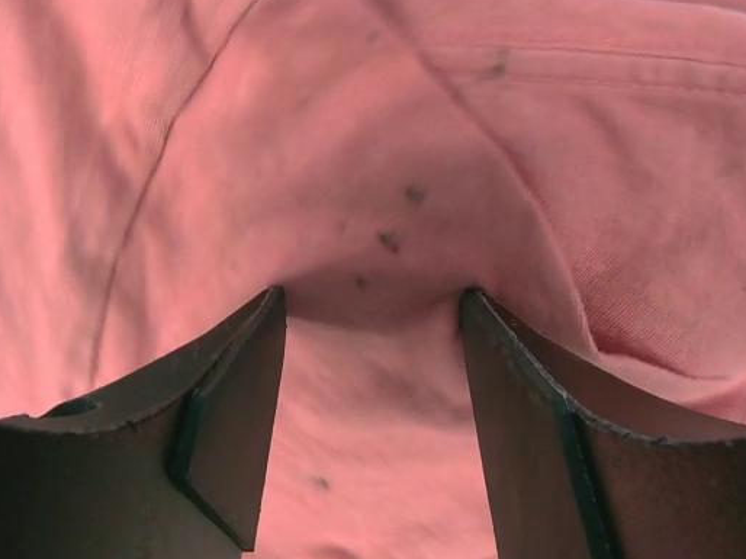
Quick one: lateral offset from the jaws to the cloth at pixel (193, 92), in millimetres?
left: 42 mm

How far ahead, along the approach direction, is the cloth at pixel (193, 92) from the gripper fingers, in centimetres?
2.9 cm

